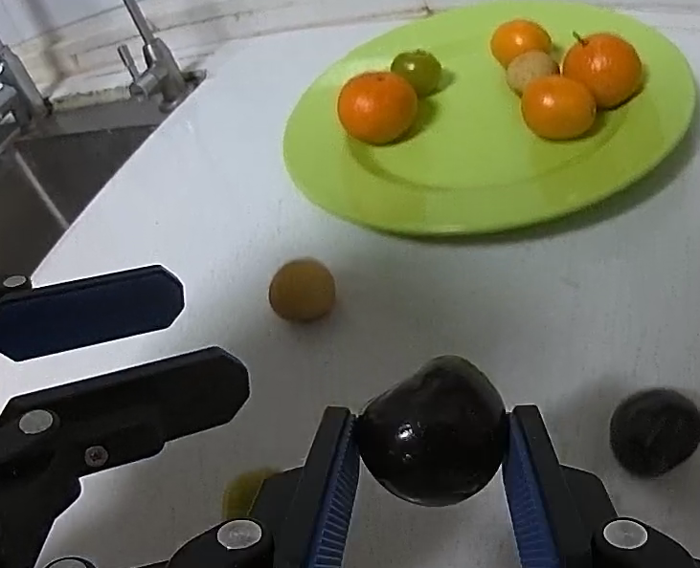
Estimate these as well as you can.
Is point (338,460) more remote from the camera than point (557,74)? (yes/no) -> No.
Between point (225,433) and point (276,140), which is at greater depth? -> Point (276,140).
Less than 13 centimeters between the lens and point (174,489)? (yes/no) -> No.
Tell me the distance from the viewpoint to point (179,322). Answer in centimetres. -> ~27.4 centimeters.
